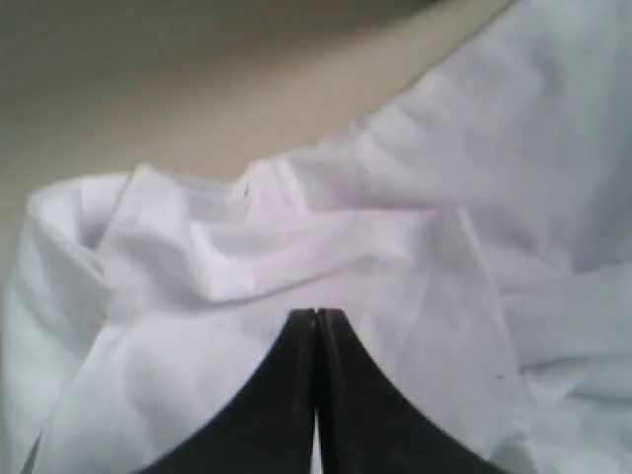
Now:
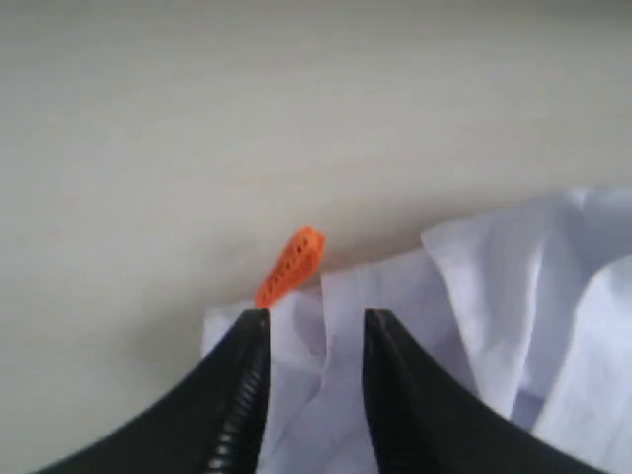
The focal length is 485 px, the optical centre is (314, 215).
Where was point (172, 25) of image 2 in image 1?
out of view
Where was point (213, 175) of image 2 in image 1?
out of view
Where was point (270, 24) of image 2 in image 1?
out of view
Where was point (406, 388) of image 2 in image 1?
on the gripper
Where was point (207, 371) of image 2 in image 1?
on the gripper
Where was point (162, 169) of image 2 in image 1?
out of view
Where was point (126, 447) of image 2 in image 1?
on the gripper
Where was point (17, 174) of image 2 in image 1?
out of view
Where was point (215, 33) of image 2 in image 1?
out of view
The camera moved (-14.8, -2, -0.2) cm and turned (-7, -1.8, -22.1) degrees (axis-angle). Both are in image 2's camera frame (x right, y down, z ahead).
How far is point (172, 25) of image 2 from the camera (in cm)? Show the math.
In image 1: out of view, so can't triangulate
Depth by eye ≈ 32.9 cm
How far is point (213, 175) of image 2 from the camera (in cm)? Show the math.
In image 1: out of view, so can't triangulate
Depth by eye ≈ 29.6 cm
